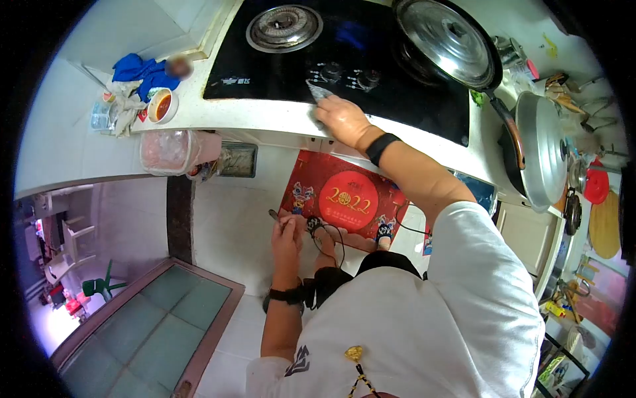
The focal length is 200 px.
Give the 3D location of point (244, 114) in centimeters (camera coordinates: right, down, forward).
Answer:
(-19.7, -24.2, 42.8)

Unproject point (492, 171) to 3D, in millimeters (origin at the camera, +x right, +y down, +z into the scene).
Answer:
(557, -140, 493)

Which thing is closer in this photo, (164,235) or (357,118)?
(357,118)

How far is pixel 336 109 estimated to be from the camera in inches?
14.43

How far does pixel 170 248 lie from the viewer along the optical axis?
1.266 m

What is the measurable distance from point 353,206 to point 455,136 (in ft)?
2.807

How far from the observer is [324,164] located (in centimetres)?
120.3

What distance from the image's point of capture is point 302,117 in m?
0.439

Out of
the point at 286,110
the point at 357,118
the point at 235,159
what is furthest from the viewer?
the point at 235,159

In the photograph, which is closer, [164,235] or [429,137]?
[429,137]

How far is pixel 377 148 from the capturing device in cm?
35.4

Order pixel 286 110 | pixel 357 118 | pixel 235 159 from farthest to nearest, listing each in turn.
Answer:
pixel 235 159 → pixel 286 110 → pixel 357 118

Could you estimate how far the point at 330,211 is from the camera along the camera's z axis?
49.58 inches

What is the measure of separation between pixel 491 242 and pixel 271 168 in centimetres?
113.8

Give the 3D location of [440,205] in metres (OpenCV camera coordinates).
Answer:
(0.175, -0.012, 0.273)

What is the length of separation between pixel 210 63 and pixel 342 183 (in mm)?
983

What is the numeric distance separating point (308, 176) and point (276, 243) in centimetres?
80.0

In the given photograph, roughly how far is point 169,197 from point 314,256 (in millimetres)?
1162

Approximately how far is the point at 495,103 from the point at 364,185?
0.967 metres

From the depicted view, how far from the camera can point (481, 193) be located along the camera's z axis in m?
0.627

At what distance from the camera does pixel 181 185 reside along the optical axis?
118.9 cm

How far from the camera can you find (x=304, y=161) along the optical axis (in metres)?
1.207
